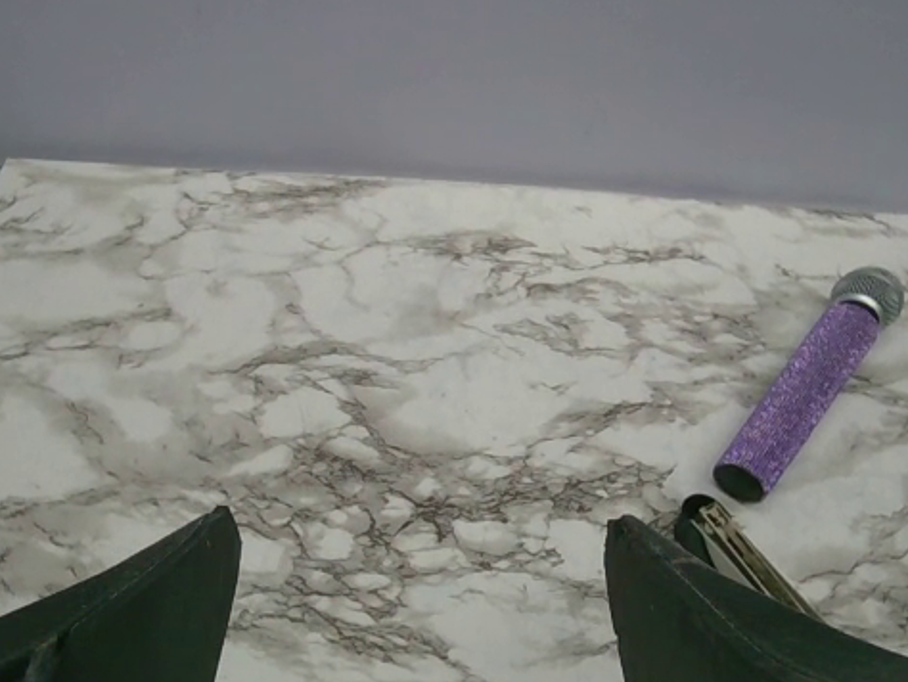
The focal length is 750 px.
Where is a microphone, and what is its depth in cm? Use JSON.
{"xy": [864, 299], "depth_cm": 54.7}
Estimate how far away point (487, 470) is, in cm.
48.4
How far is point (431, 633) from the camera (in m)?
0.419
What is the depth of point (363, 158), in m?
0.638
